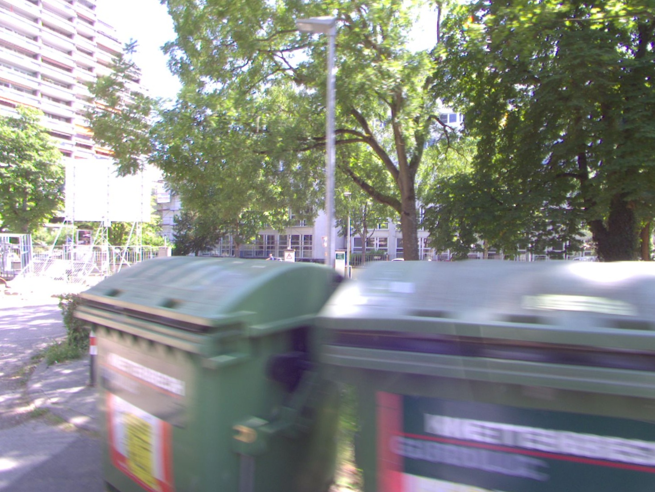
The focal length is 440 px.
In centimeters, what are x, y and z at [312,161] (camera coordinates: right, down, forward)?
(-47, -256, 1391)

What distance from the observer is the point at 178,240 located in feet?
168

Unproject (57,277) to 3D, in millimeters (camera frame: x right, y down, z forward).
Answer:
(-14185, 1606, 23409)

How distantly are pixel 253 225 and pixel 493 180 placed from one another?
3332 centimetres

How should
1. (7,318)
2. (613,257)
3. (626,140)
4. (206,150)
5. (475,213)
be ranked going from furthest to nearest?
(475,213), (613,257), (626,140), (7,318), (206,150)

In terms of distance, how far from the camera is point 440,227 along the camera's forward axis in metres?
18.0

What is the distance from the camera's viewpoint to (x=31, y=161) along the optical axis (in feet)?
96.9

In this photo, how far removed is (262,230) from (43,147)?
2888 cm

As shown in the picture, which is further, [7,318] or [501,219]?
[501,219]

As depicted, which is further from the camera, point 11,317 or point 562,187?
point 562,187

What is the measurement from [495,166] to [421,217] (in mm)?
3888

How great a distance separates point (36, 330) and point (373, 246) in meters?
55.1

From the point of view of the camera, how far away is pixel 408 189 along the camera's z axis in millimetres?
12420

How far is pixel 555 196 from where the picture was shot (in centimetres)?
1360

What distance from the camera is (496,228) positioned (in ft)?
59.0

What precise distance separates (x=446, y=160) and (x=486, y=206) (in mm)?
4248

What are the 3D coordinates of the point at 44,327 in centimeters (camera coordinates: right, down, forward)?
(-617, 171, 974)

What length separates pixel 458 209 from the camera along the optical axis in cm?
1525

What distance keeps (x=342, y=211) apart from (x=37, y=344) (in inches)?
571

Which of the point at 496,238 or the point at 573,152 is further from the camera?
the point at 496,238

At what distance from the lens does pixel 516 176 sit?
15.5m

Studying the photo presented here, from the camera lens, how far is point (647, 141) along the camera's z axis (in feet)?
41.7

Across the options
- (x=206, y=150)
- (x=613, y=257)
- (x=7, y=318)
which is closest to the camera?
(x=206, y=150)
